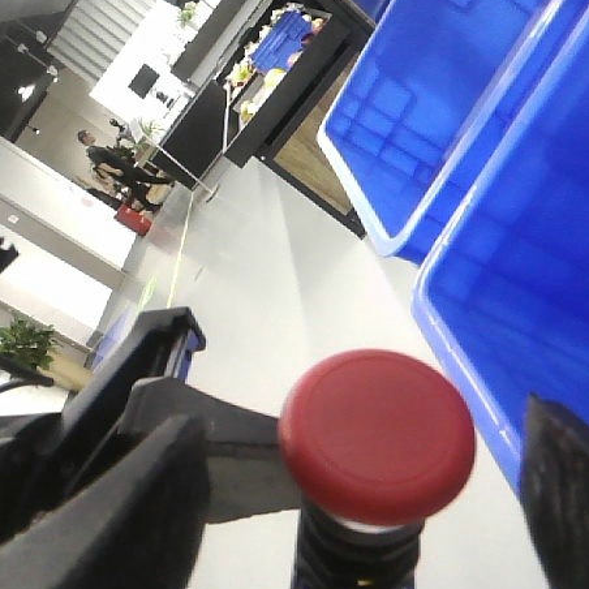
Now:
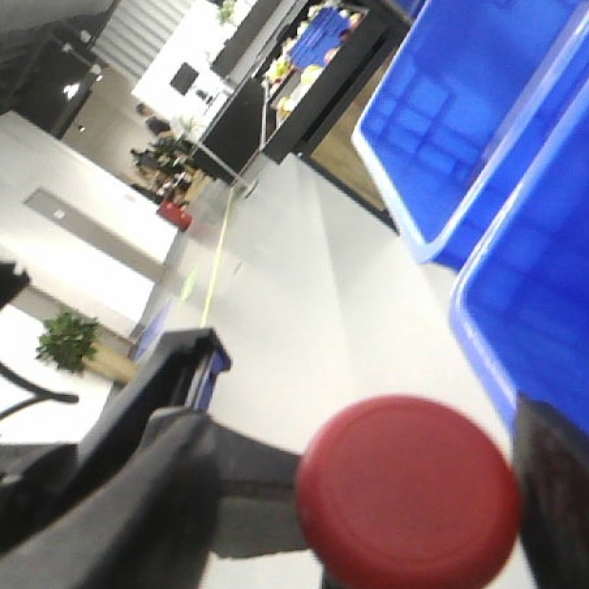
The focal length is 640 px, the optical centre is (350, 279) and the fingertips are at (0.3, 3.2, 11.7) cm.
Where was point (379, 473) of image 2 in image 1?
[354, 409]
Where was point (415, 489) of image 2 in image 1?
[385, 422]
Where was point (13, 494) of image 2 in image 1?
[8, 454]
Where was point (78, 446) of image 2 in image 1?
[63, 414]
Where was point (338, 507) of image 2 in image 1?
[318, 441]
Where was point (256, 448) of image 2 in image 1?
[234, 412]
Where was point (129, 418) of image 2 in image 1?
[111, 390]
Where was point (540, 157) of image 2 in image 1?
[497, 152]
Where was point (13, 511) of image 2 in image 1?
[8, 469]
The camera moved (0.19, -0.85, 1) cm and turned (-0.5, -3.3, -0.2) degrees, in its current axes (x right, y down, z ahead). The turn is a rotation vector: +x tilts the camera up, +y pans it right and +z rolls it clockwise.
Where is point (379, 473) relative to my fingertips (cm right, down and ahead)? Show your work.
In image 1: (354, 409)
Lens distortion: small
With the camera's turn undone = (354, 409) rotated by (0.5, 3.3, 0.2) degrees = (390, 404)
Shift in y = 404 - 473 = -69 px
Pixels from centre = 404 - 279 = 125 px
Depth = (focal length * move down - pixels from centre * move ahead) / shift = (640 * (-0.85) - 125 * 1) / (-69) = (-544 - 125) / (-69) = -669 / (-69) = 9.7 cm
Right of the camera = (x - centre x) * depth / focal length = (379 - 350) * 9.7 / 640 = 0.4 cm
Down from the camera = (y - centre y) * depth / focal length = (473 - 279) * 9.7 / 640 = 2.9 cm
From the fingertips = (right, down, depth) - fingertips = (0.4, 2.9, 9.7) - (0.3, 3.2, 11.7) = (0.1, -0.3, -2.0) cm
Is that point where the fingertips would close? yes
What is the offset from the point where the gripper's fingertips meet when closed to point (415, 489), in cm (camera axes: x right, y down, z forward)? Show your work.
In image 1: (385, 422)
Lens distortion: small
With the camera's turn undone = (385, 422) rotated by (0.5, 3.3, 0.2) degrees = (422, 417)
Shift in y = 417 - 489 = -72 px
Pixels from centre = 417 - 279 = 138 px
Depth = (focal length * move down - pixels from centre * move ahead) / shift = (640 * (-0.85) - 138 * 1) / (-72) = (-544 - 138) / (-72) = -682 / (-72) = 9.5 cm
Right of the camera = (x - centre x) * depth / focal length = (415 - 350) * 9.5 / 640 = 1.0 cm
Down from the camera = (y - centre y) * depth / focal length = (489 - 279) * 9.5 / 640 = 3.1 cm
From the fingertips = (right, down, depth) - fingertips = (1.0, 3.1, 9.5) - (0.3, 3.2, 11.7) = (0.7, -0.1, -2.2) cm
Is that point where the fingertips would close? yes
